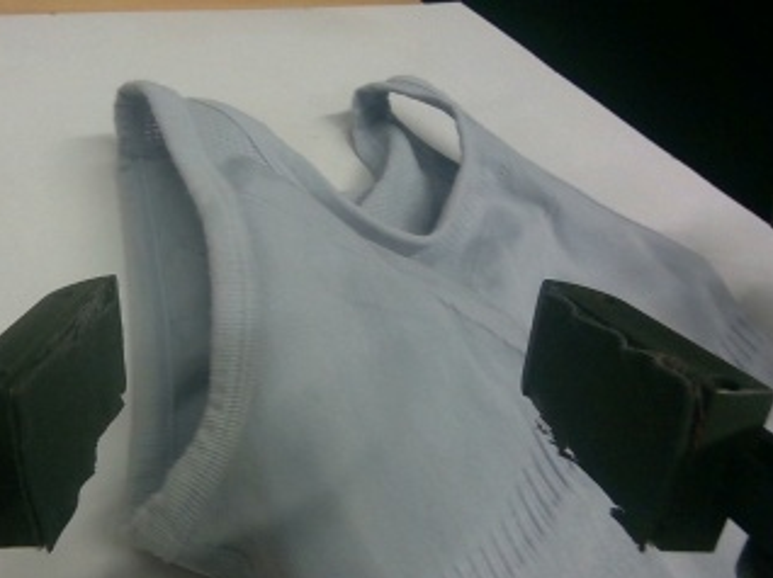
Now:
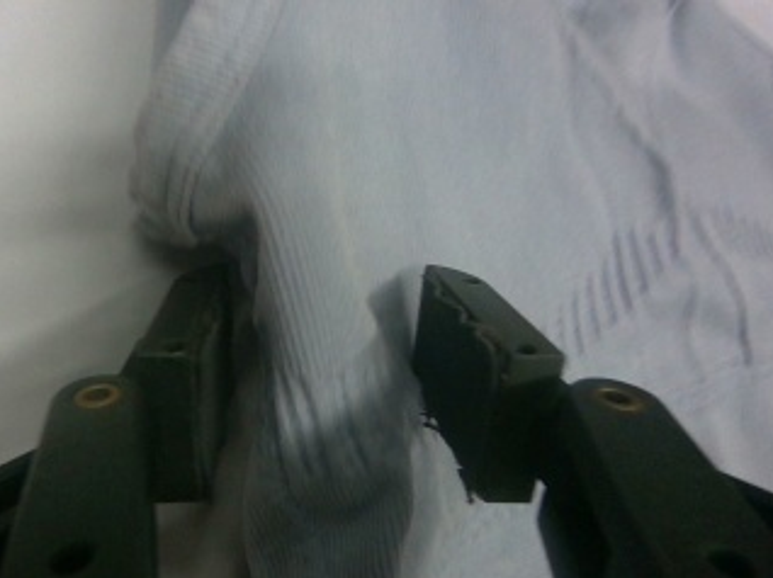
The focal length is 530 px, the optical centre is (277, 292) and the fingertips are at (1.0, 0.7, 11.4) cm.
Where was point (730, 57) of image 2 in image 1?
[606, 239]
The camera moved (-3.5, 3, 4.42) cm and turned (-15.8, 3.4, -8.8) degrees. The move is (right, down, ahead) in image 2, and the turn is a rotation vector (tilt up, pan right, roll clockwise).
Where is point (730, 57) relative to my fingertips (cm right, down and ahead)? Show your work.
Match in image 1: (606, 239)
Lens distortion: small
Corrected for the turn = (606, 239) rotated by (15.8, -3.4, 8.8) degrees = (596, 140)
Shift in x = 596 - 730 = -134 px
Pixels from centre = 596 - 277 = 319 px
Depth = (focal length × move right - pixels from centre × move ahead) / shift = (530 × (-3.5) - 319 × 4.42) / (-134) = (-1855 - 1409.98) / (-134) = -3264.98 / (-134) = 24.4 cm
Right of the camera ≈ 21.1 cm
Down from the camera ≈ -11.0 cm
From the fingertips = (right, down, depth) - fingertips = (21.1, -11.0, 24.4) - (1.0, 0.7, 11.4) = (20.1, -11.7, 13.0) cm
Between the fingers? no
